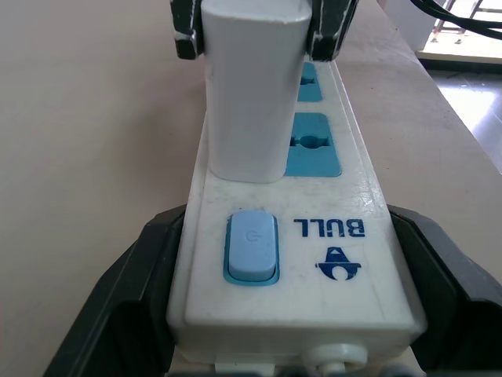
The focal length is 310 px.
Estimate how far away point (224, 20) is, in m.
0.063
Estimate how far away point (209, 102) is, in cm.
7.9
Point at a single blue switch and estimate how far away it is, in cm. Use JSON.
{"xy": [251, 247], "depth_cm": 7.4}
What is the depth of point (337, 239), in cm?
8.0
